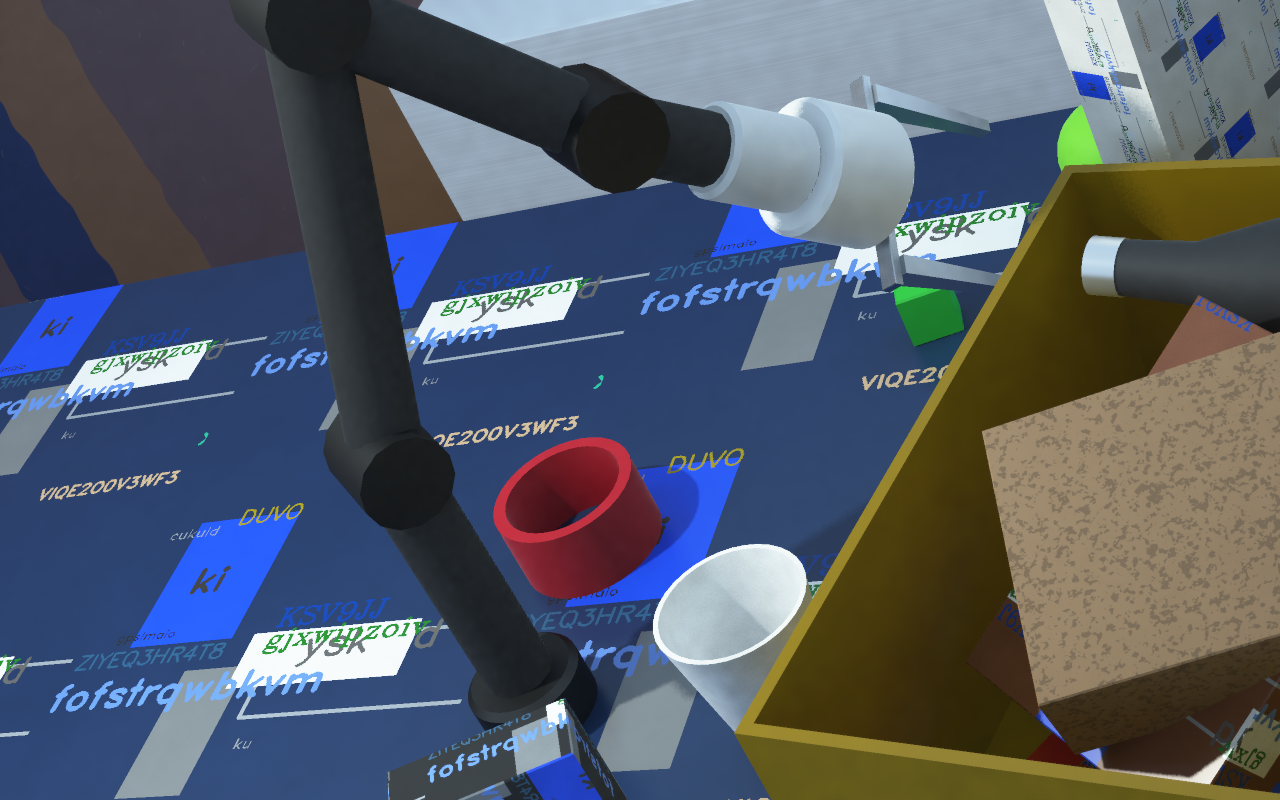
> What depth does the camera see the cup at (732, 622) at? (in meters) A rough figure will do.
1.3
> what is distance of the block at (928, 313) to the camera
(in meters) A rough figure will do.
1.5
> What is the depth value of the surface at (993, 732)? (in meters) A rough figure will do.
1.2
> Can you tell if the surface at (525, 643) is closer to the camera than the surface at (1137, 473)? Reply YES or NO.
NO.
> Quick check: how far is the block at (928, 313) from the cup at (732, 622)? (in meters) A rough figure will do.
0.3
